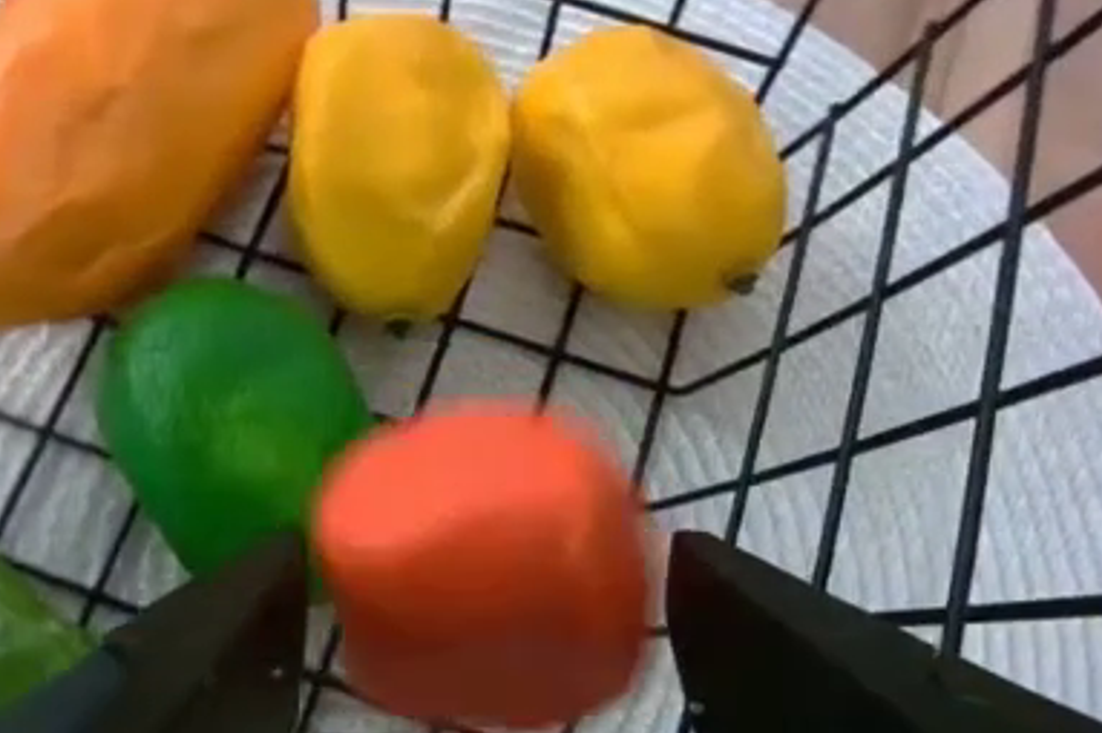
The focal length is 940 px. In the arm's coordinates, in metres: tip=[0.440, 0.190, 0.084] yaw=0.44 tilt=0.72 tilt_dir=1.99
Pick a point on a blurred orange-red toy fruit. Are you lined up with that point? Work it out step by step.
Blurred orange-red toy fruit: at (481, 564)
Where the gripper would land, going straight down: (506, 575)
Gap right in the image ≈ -0.004 m
Gap up in the image ≈ -0.002 m
Image right, in the arm's axes = (cos(yaw), sin(yaw)) = (cos(0.44), sin(0.44)) = (0.905, 0.426)
Image up, in the arm's axes = (-sin(yaw), cos(yaw)) = (-0.426, 0.905)
Move = gap right × image right + gap up × image up = -0.004 × (0.905, 0.426) + (-0.002) × (-0.426, 0.905) = (-0.003, -0.004) m
New position = tip + move = (0.440, 0.190) + (-0.003, -0.004) = (0.437, 0.186) m
Length of the move = √((-0.003)² + (-0.004)²) = 0.005 m
Lined up (within 0.02 m)? 0.005 < 0.02, so yes
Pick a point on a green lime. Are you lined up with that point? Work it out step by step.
Green lime: at (225, 412)
Where the gripper would land, going straight down: (506, 575)
Gap right in the image ≈ -0.044 m
Gap up in the image ≈ 0.038 m
Image right, in the arm's axes = (cos(yaw), sin(yaw)) = (cos(0.44), sin(0.44)) = (0.905, 0.426)
Image up, in the arm's axes = (-sin(yaw), cos(yaw)) = (-0.426, 0.905)
Move = gap right × image right + gap up × image up = -0.044 × (0.905, 0.426) + 0.038 × (-0.426, 0.905) = (-0.056, 0.016) m
New position = tip + move = (0.440, 0.190) + (-0.056, 0.016) = (0.384, 0.206) m
Length of the move = √((-0.056)² + 0.016²) = 0.058 m
Lined up (within 0.02 m)? 0.058 ≥ 0.02, so no
